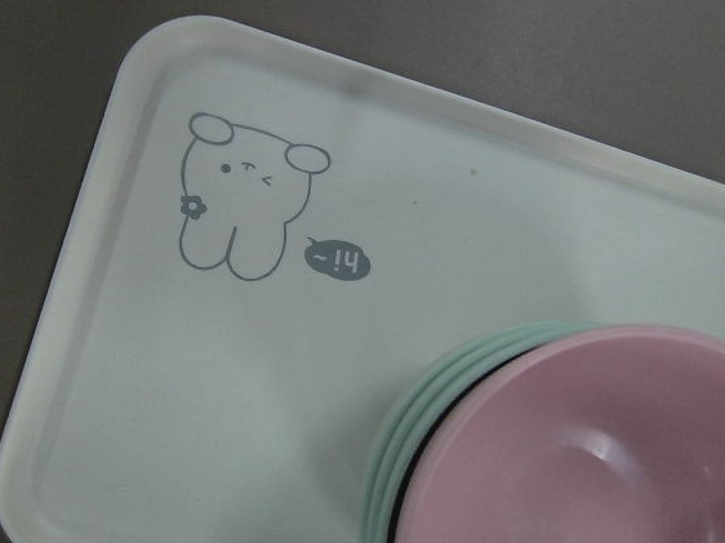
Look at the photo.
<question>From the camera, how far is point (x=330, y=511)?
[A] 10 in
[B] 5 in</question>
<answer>[A] 10 in</answer>
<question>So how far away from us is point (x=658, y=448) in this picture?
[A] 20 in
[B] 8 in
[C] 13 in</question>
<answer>[B] 8 in</answer>
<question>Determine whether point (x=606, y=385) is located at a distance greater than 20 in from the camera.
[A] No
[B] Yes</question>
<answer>[A] No</answer>
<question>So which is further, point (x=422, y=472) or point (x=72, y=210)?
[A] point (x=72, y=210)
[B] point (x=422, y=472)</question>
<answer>[A] point (x=72, y=210)</answer>
